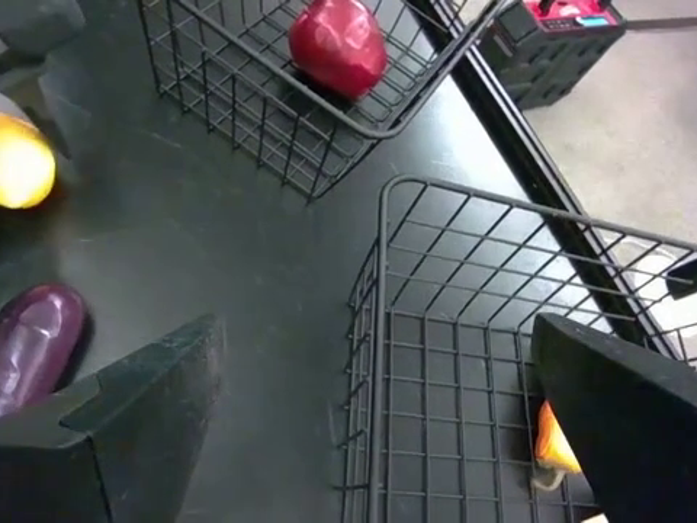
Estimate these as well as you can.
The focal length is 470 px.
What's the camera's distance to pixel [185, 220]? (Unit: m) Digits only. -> 0.350
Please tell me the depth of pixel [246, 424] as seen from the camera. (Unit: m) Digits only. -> 0.304
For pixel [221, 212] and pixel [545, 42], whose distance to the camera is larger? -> pixel [545, 42]
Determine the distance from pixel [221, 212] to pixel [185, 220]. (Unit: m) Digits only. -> 0.027
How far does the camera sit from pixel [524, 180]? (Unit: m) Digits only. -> 0.476
